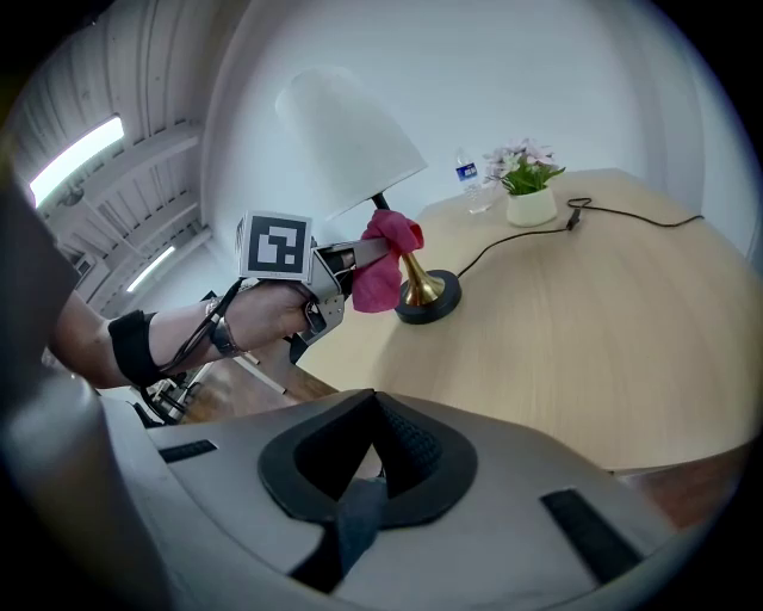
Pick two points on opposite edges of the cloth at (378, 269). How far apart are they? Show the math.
Real size ≈ 15.4 cm
Edges: (361, 311), (403, 215)
Size in the image = √((403 − 361)² + (311 − 215)²) = 105 px
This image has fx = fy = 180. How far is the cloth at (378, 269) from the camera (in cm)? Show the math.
Depth = focal length × real size ÷ size in the image = 180 × 15.4 ÷ 105 = 26.4 cm
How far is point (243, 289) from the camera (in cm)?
16.5
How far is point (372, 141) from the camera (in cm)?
14.9
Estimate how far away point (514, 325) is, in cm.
21.0
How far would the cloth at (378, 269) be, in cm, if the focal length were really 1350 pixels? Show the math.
Depth = focal length × real size ÷ size in the image = 1350 × 15.4 ÷ 105 = 198.0 cm
